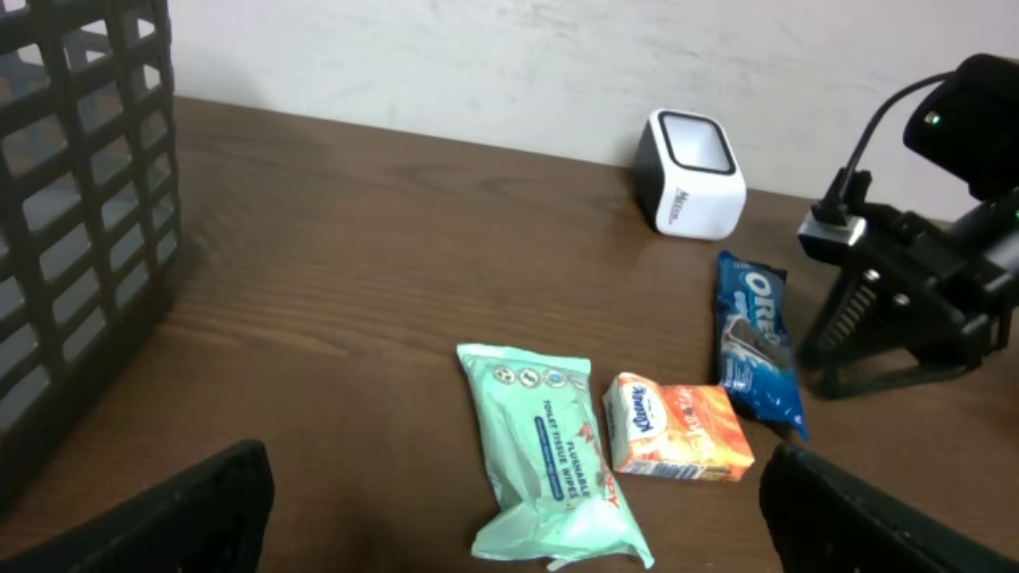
farther from camera (the small orange-white packet located at (677, 440) vs the Oreo packet located at (755, 352)): the Oreo packet
the small orange-white packet located at (677, 440) size along longest axis: 0.074 meters
width of the small orange-white packet located at (677, 440): 0.052 meters
measured depth of the wipes packet located at (564, 519): 0.230 meters
